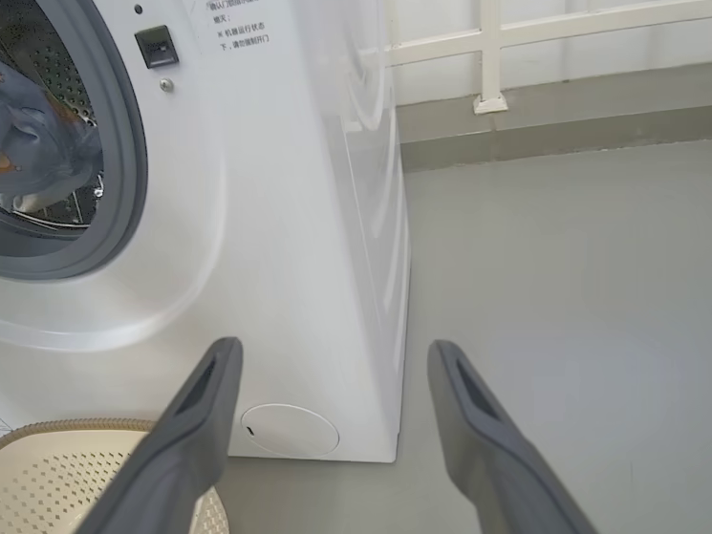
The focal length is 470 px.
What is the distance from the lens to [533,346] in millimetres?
630

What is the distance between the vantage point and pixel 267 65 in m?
0.257

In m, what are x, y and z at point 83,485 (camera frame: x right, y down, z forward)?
(-0.325, 0.263, 0.526)

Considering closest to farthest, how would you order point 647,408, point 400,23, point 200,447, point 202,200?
point 200,447, point 202,200, point 647,408, point 400,23

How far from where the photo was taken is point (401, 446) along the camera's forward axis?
545mm

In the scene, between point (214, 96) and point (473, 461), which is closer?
point (473, 461)

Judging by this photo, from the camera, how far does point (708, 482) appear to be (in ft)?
1.516

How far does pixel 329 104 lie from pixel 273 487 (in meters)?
0.438

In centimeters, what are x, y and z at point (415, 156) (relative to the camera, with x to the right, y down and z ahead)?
(12.7, -23.8, 102.1)

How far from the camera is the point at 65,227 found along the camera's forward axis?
1.342ft

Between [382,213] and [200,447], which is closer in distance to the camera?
[200,447]

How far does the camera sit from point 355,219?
1.105ft

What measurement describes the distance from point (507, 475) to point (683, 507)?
51.2 cm

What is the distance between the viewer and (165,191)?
1.119ft

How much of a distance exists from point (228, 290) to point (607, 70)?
1.063 m

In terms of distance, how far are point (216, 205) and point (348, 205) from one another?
96 millimetres

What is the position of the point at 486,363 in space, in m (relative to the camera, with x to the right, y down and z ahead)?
(0.169, 0.126, 0.619)

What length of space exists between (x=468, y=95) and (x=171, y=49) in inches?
37.37

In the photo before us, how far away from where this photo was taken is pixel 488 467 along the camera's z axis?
0.073 m

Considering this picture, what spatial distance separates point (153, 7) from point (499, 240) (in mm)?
673

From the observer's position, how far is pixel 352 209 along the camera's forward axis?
332 millimetres

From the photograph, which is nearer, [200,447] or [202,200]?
[200,447]

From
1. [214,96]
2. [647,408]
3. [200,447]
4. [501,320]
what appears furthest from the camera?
[501,320]
